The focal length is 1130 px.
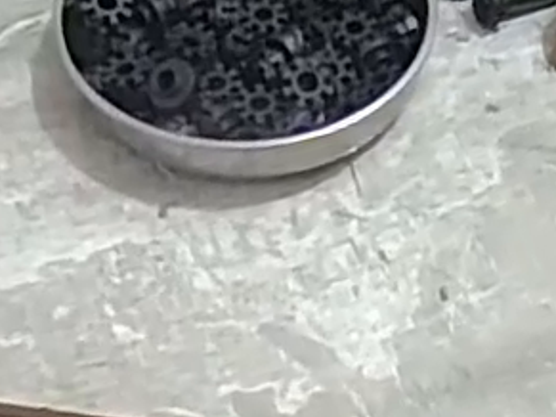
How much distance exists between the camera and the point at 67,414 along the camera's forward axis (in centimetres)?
36.9

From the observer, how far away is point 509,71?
44.9 centimetres

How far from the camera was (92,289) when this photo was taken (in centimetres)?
39.5

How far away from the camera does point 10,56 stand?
46.4cm

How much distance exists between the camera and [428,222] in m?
0.406

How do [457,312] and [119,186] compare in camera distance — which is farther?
[119,186]

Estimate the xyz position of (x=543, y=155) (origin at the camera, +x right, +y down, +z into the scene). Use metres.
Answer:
(0.101, -0.020, 0.423)

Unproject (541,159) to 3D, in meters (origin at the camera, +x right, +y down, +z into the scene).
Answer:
(0.100, -0.019, 0.422)

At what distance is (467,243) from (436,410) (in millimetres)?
67

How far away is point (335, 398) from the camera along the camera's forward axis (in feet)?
1.197

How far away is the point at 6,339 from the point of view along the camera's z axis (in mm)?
386

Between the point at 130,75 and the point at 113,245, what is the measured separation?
0.063 meters

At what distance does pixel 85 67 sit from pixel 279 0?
0.267 feet

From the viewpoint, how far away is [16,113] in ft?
1.457

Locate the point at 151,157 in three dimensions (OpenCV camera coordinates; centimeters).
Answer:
(-4.6, -1.9, 42.9)

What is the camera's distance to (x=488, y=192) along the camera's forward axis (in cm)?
41.3

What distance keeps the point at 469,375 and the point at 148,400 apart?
10.4cm

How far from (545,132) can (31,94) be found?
0.198 metres
